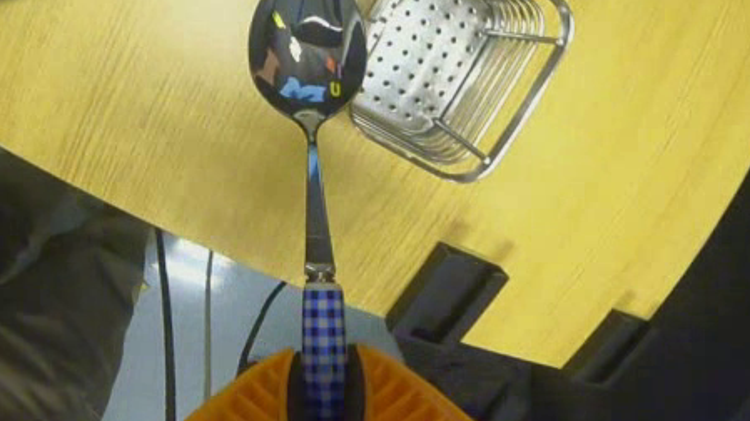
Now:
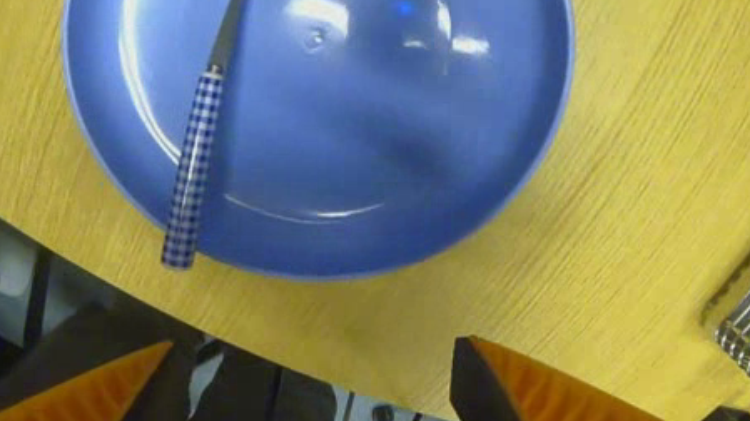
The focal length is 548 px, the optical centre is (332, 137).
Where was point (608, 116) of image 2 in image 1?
out of view
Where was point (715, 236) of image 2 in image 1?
out of view
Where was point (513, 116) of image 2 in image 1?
out of view
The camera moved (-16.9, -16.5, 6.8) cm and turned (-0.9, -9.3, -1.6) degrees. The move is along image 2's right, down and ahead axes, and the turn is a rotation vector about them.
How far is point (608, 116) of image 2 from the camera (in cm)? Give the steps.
Same point in image 1: out of view, so can't triangulate
Estimated depth: about 22.8 cm
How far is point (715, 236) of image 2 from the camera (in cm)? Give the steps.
Same point in image 1: out of view, so can't triangulate
Estimated depth: about 24.2 cm
